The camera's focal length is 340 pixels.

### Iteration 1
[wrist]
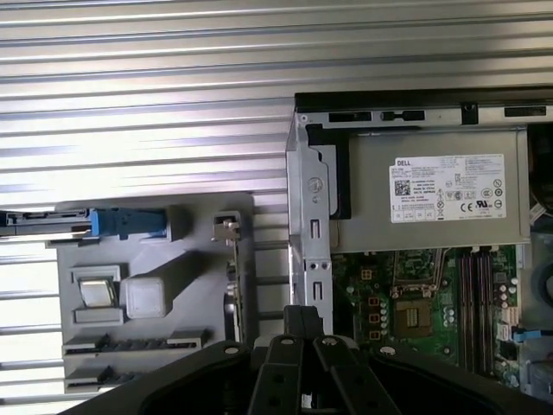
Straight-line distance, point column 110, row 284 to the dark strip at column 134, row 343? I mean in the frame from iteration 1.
Somewhere around 70 mm.

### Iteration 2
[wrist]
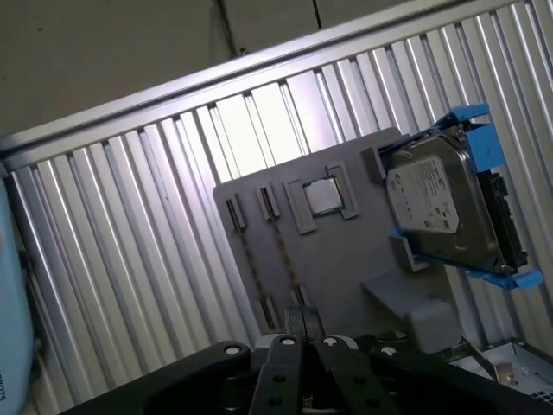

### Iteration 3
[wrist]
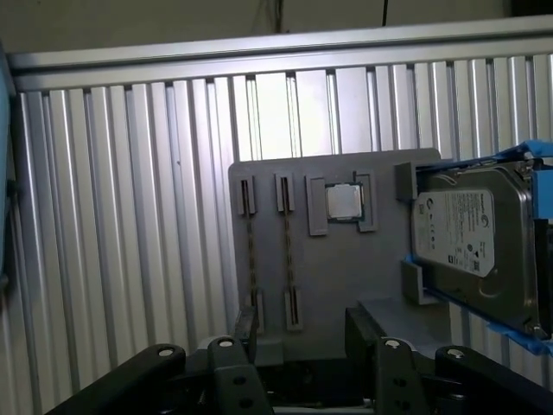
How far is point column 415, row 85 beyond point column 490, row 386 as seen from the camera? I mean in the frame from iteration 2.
I'd say 278 mm.
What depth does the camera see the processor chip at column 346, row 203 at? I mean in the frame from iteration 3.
Around 320 mm.
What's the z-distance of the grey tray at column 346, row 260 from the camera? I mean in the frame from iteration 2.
Depth: 355 mm.
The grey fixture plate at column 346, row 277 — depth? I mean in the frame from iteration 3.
It's about 330 mm away.
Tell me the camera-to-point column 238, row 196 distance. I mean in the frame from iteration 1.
Roughly 376 mm from the viewpoint.
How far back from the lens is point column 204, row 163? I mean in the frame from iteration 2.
Estimated at 360 mm.
